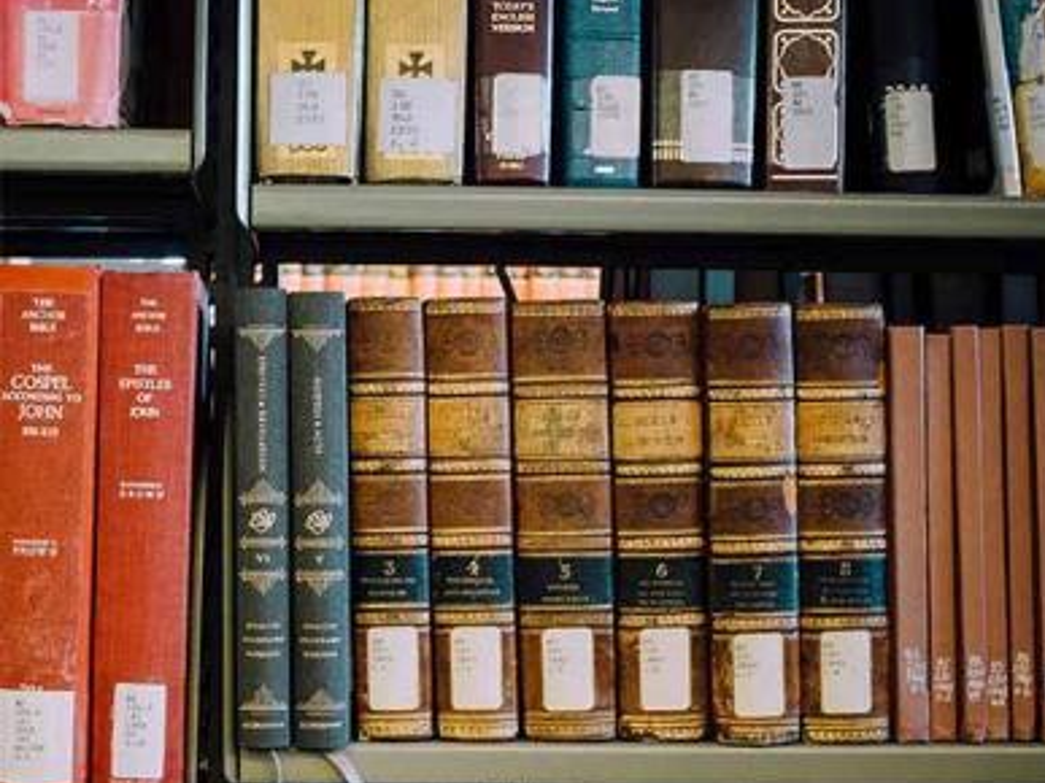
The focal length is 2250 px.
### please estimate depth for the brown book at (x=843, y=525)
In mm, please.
Looks like 1097 millimetres.

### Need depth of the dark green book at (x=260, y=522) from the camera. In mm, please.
That's 1064 millimetres.

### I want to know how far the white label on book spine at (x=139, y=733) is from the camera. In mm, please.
Roughly 1049 millimetres from the viewpoint.

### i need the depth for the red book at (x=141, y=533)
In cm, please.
Close to 105.4 centimetres.

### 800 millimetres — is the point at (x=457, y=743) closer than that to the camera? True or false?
False

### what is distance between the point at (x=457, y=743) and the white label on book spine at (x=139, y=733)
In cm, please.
It's about 14.9 centimetres.

